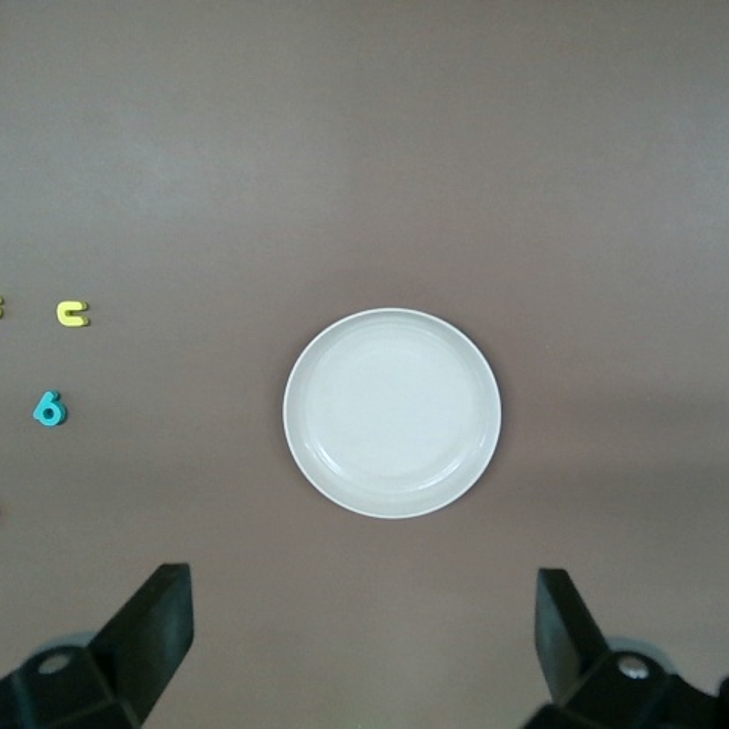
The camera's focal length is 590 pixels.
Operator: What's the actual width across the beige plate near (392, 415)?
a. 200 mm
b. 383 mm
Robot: a
